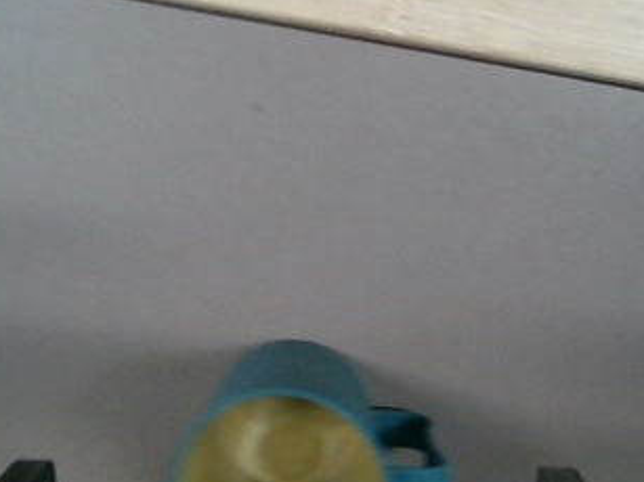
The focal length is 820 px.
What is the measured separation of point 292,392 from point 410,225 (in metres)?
0.120

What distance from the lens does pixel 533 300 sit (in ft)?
1.302

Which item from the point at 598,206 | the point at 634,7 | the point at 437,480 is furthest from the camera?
the point at 598,206

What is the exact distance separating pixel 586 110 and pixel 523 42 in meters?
0.048

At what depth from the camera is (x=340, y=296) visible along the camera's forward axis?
1.309 feet

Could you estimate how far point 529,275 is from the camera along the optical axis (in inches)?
15.59

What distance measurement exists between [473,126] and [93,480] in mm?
256

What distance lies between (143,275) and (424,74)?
6.60 inches

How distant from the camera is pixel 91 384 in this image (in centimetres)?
40.6

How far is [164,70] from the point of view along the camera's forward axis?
0.390m

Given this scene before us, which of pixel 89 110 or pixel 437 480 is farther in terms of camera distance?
pixel 89 110

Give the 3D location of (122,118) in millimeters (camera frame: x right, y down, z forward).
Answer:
(-96, -59, 393)

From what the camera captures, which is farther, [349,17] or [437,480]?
[349,17]

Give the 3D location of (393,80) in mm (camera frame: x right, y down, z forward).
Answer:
(35, -78, 389)

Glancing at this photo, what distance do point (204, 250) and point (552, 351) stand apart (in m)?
0.177

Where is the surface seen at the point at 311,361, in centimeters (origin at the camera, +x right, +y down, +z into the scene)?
(-0.4, 5.3, 36.3)

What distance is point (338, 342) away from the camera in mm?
401

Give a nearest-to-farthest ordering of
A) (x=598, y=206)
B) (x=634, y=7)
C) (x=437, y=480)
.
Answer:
(x=437, y=480) → (x=634, y=7) → (x=598, y=206)

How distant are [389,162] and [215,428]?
14.7 centimetres

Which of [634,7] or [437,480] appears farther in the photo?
[634,7]

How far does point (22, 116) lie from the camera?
39.4 cm

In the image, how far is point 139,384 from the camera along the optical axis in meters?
0.406

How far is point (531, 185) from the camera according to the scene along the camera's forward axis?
0.392 meters
